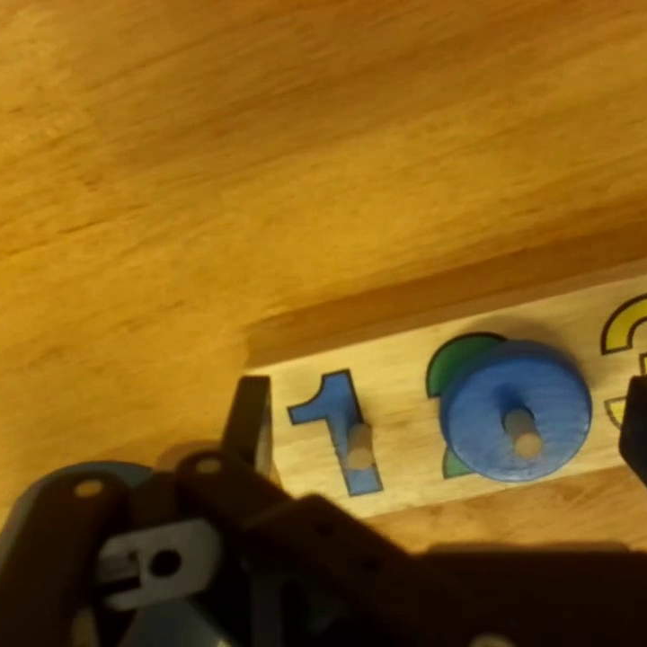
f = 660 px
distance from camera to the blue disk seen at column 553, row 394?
It's 16.4 cm away.

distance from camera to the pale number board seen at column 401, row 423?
It's 18.0 cm away.

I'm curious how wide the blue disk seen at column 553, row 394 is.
It measures about 3.8 cm.

